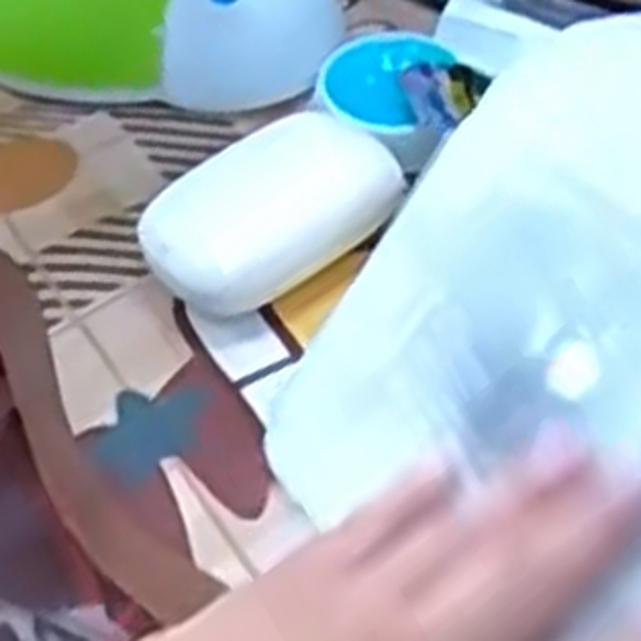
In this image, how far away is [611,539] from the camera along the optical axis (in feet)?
1.441

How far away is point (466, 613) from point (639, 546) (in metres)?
0.052

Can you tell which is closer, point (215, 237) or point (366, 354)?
point (366, 354)

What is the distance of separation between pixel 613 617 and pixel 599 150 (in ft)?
0.433

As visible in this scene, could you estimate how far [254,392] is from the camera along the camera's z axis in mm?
507

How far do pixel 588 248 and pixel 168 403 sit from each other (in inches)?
5.71

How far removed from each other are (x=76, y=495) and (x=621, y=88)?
0.687 feet

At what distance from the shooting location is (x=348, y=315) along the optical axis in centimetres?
48.3

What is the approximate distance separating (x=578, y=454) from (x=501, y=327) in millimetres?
42

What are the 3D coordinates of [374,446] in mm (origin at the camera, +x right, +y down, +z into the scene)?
(15, 36, 463)

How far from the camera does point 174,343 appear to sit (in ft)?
1.724

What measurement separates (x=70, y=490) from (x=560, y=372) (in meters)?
0.159

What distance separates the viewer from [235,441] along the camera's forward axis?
1.629ft

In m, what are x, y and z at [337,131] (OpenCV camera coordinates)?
(0.006, -0.067, 0.558)

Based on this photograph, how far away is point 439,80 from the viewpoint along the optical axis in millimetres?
585

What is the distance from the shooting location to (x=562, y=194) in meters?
0.464

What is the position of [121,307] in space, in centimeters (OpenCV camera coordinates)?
(-6.8, -0.4, 53.7)

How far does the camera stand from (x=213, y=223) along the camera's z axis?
1.767 ft

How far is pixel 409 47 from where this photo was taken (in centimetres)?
59.2
